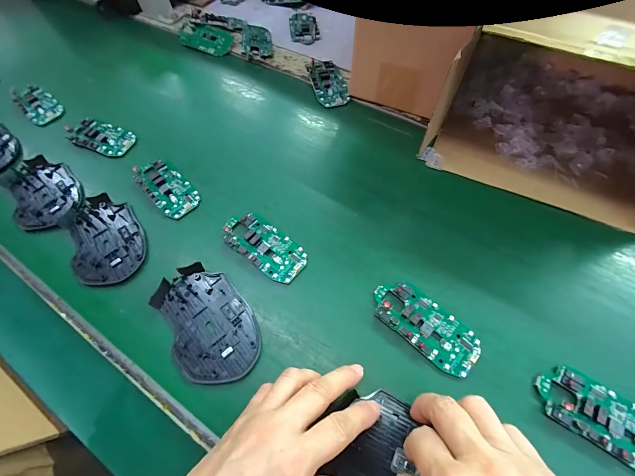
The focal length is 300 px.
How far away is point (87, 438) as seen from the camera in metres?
0.238

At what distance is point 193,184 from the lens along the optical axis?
0.363 meters

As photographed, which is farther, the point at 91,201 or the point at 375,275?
the point at 91,201

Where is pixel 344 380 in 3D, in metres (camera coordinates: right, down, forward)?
(0.020, 0.107, 0.229)

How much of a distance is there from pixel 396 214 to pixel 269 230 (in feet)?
0.456

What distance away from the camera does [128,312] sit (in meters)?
0.297

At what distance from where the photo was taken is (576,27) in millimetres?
261

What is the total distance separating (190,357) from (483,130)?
40.7 cm

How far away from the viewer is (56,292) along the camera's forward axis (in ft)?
1.028

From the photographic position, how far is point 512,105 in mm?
382

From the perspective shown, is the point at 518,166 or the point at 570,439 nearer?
the point at 570,439

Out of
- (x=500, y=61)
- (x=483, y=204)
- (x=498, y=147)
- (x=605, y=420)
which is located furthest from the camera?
(x=500, y=61)

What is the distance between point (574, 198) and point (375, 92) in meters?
0.253

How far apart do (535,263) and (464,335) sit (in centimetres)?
10.7

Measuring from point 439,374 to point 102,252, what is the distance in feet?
1.156

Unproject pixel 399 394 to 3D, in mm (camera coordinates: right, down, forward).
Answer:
(67, 128, 250)

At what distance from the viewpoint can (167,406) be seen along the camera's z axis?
25.9 centimetres

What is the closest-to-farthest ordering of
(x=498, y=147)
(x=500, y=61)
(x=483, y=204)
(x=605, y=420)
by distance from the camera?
1. (x=605, y=420)
2. (x=483, y=204)
3. (x=498, y=147)
4. (x=500, y=61)

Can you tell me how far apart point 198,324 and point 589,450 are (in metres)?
0.329

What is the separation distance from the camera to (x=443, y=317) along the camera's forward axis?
0.897ft

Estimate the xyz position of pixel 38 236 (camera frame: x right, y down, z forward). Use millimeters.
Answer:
(-310, -2, 339)

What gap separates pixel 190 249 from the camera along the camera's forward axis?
32.7cm

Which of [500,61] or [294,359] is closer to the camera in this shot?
[294,359]
